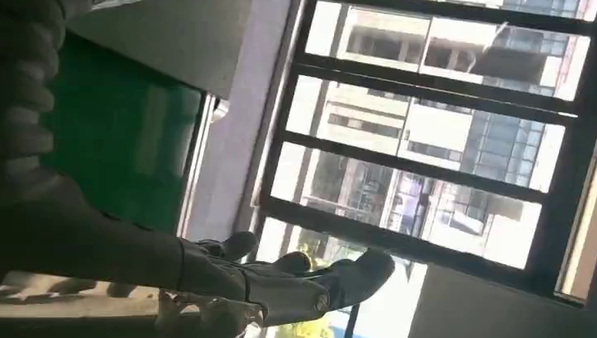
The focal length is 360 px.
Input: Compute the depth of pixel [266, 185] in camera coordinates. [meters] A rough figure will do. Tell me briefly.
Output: Roughly 2.4 metres from the viewpoint.
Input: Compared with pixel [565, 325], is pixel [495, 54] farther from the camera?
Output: yes
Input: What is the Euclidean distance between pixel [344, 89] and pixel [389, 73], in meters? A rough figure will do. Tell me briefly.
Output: Straight line: 0.3 metres.
